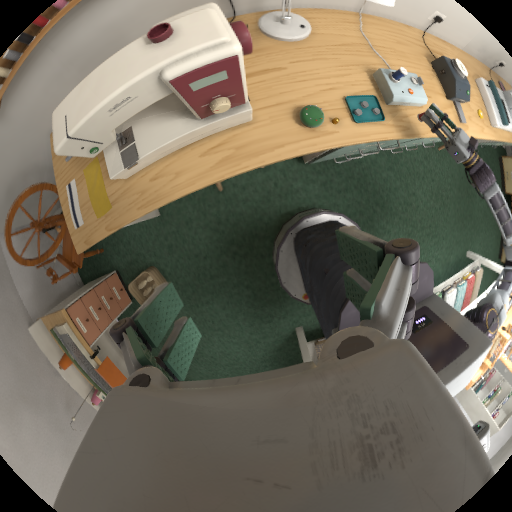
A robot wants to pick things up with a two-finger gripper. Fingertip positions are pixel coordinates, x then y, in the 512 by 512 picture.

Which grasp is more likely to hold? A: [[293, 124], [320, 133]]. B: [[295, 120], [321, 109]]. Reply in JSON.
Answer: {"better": "B", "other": "slips"}

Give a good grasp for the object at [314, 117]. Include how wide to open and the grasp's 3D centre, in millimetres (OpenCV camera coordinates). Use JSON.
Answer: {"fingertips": [[297, 108], [324, 127]], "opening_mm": 85, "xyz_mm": [144, -362, 408]}

